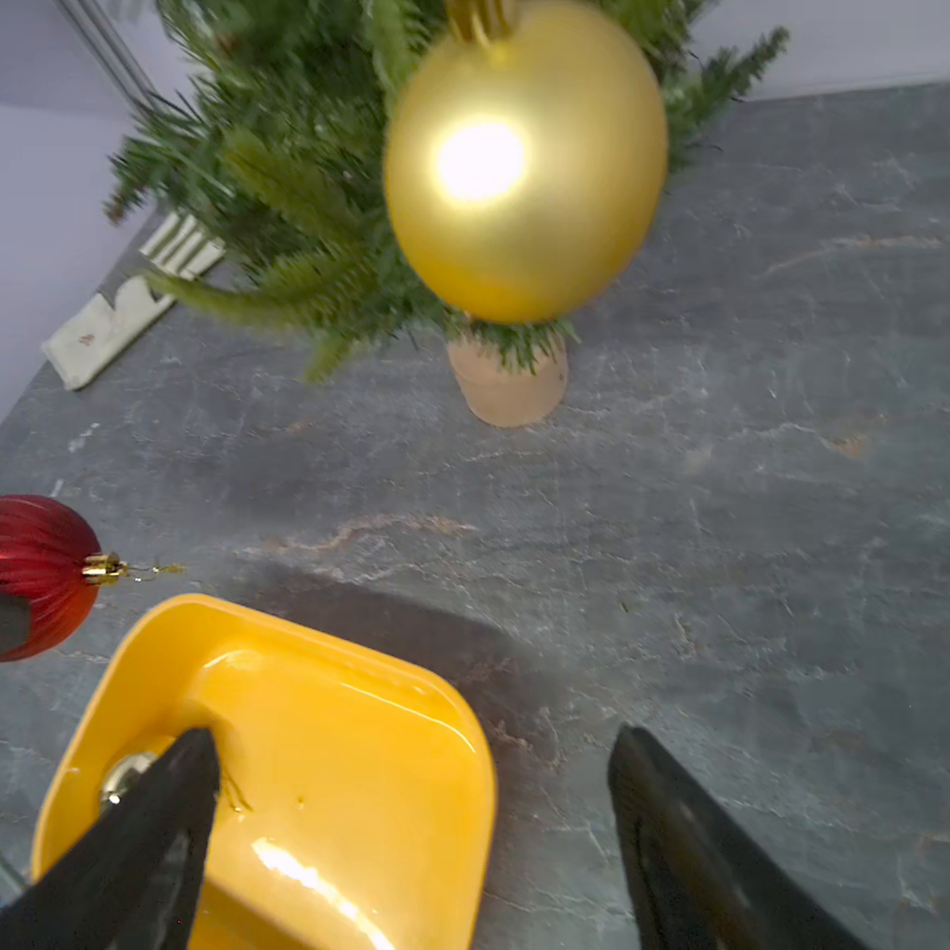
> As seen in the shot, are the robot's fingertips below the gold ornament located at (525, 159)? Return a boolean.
True.
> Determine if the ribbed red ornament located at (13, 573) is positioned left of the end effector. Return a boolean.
True
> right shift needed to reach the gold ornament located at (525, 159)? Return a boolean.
True
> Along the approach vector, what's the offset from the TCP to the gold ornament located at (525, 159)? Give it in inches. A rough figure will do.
Around 2 inches forward.
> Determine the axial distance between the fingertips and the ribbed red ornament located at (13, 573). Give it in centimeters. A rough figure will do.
8 centimeters or so.
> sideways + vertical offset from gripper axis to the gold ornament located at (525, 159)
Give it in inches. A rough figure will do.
Move 1 inch right and 4 inches up.
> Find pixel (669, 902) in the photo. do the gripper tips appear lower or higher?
In the photo, the gripper tips appear higher than pixel (669, 902).
